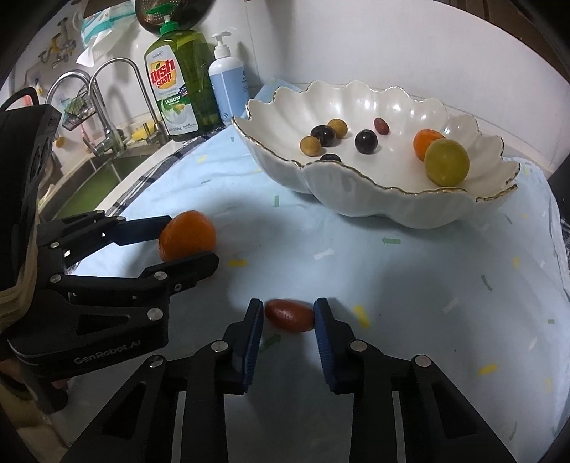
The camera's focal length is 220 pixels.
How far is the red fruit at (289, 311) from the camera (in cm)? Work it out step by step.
Actual span ≈ 1.8 cm
Endpoints: (287, 331), (291, 299)
Span in pixels = sqrt((291 - 287)^2 + (331 - 299)^2) = 32 px
Depth = focal length * actual span / span in pixels = 220 * 1.8 / 32 = 12.4 cm
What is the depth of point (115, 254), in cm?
17.3
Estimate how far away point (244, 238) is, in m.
0.167
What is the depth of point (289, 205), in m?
0.184
